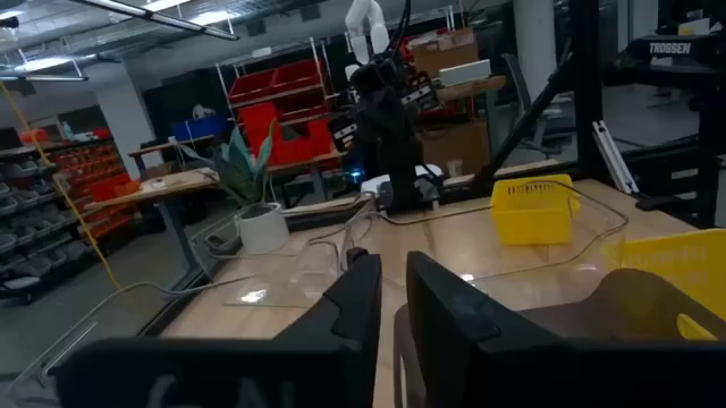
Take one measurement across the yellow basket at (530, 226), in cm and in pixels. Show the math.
True span ≈ 11.3 cm
Edge pixels: (492, 213), (577, 208)
Span in the image = √((577 - 492)² + (213 - 208)²) = 85 px
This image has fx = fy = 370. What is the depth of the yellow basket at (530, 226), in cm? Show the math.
Distance = focal length × true span / span in the image = 370 × 11.3 / 85 = 49.2 cm
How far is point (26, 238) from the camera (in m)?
3.644
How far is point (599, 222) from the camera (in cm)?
55.2
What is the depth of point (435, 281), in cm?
8.4
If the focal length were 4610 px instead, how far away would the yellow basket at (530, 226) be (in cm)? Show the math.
Distance = focal length × true span / span in the image = 4610 × 11.3 / 85 = 612.9 cm
